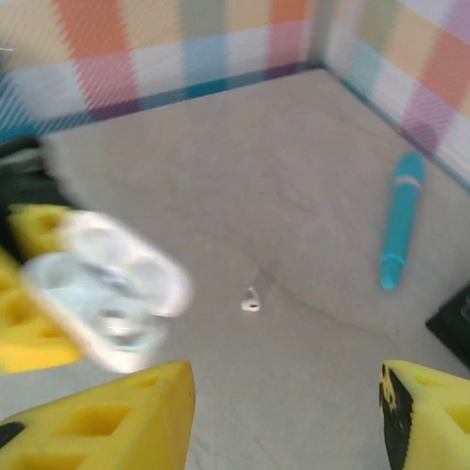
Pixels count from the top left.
Tell me which way, left or right, the TCP should go for the white charging case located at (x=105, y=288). -> left
Along the approach direction, how far is the white charging case past the fingertips? (Unit: cm) A rough figure will do. -> 6
